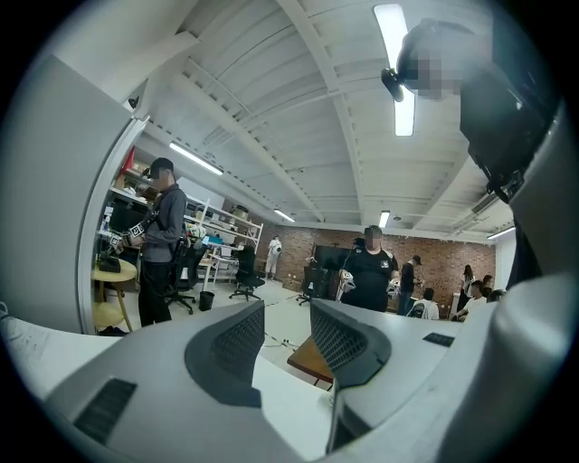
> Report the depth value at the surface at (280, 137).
197 centimeters.
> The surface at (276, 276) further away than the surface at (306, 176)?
Yes.
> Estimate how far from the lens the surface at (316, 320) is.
10 centimeters.
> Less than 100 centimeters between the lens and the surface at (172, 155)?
No.
